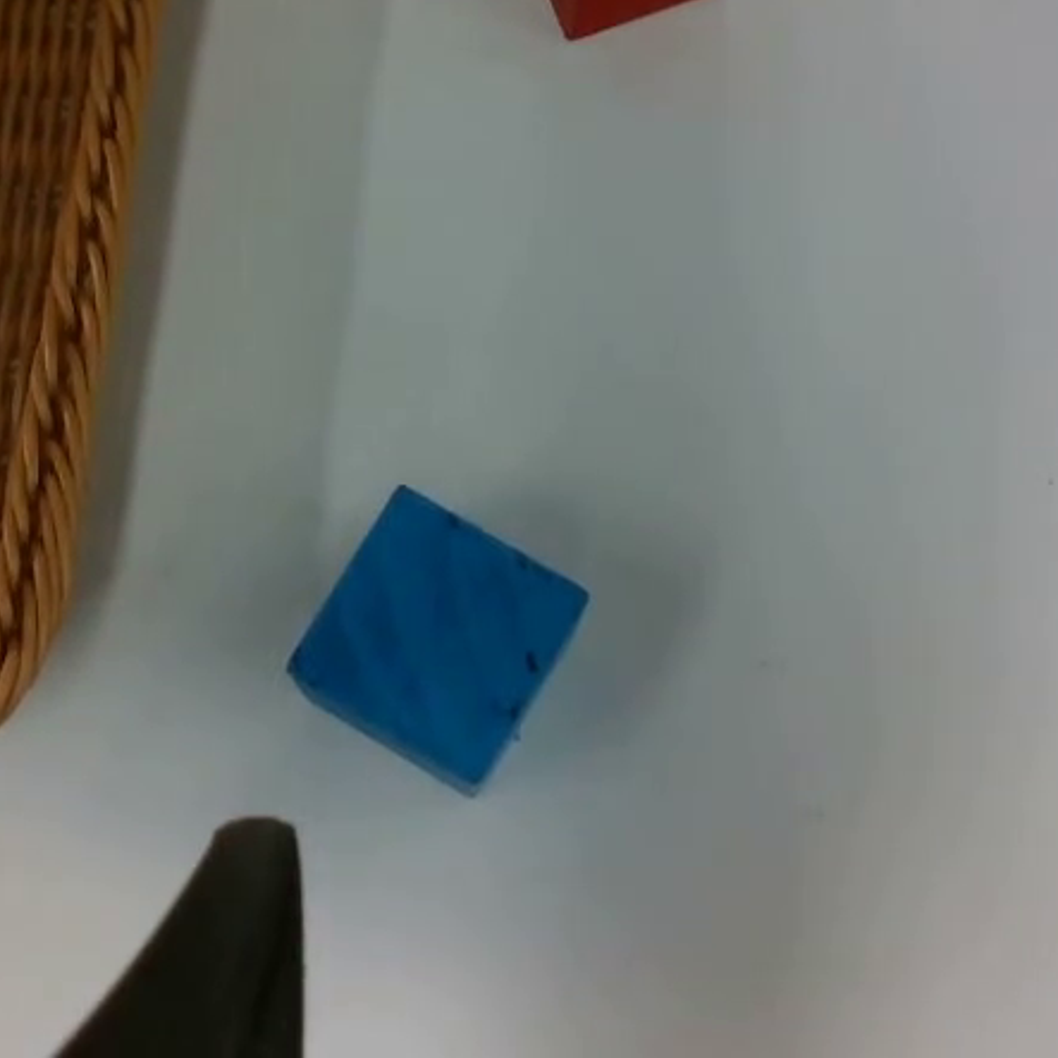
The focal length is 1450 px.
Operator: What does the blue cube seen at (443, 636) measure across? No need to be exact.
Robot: 5 cm.
